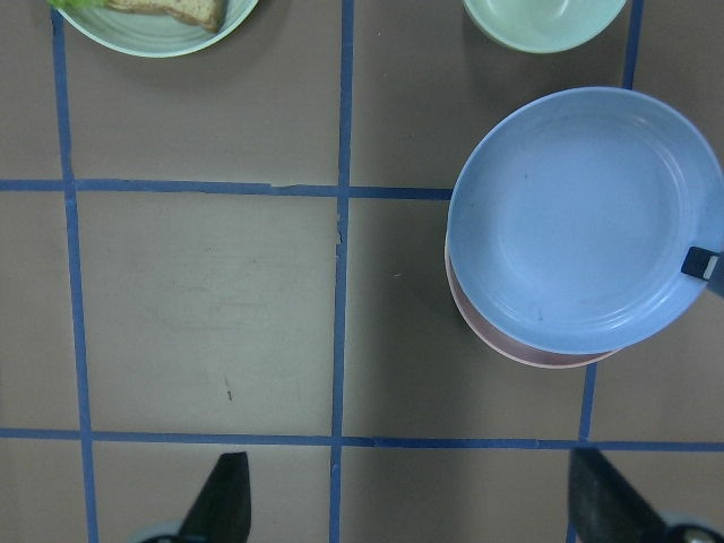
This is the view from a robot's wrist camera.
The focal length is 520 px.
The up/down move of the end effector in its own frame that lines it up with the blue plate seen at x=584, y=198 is 9 cm up.
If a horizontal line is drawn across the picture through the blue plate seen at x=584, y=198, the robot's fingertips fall below it.
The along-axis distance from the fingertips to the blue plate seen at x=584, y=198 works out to 27 cm.
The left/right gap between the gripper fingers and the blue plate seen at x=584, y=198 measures 16 cm to the right.
